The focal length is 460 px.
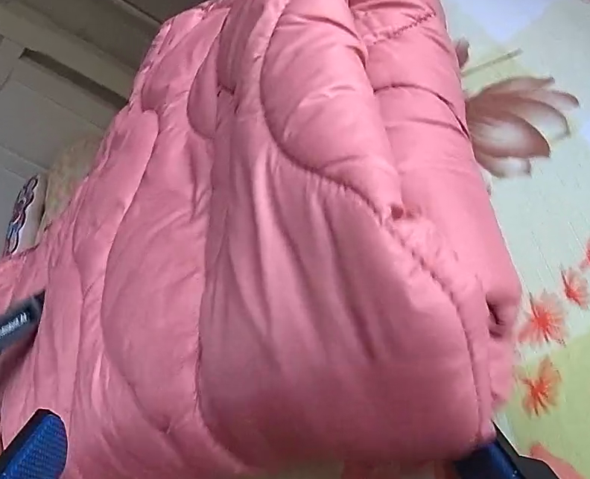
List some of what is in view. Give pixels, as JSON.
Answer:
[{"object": "coat", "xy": [295, 211]}]

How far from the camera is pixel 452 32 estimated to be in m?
0.173

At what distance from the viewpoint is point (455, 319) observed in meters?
0.081

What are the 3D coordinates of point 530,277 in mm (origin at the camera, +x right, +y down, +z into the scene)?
(63, 9, 112)

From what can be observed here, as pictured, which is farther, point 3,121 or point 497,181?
point 3,121

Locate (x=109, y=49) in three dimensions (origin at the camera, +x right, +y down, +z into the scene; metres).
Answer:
(-0.477, -0.517, 1.089)

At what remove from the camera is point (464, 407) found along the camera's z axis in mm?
82

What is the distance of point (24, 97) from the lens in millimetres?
1116

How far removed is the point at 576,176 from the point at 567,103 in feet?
0.088

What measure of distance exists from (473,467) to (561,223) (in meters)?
0.067

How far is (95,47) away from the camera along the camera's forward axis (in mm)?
1067

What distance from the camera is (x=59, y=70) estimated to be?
1.083m

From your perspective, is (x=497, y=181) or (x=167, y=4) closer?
(x=497, y=181)

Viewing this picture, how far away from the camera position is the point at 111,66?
1.093 metres

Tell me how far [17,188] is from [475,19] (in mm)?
1541

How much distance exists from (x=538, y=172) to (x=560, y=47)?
0.167 feet

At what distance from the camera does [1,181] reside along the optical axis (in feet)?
4.299
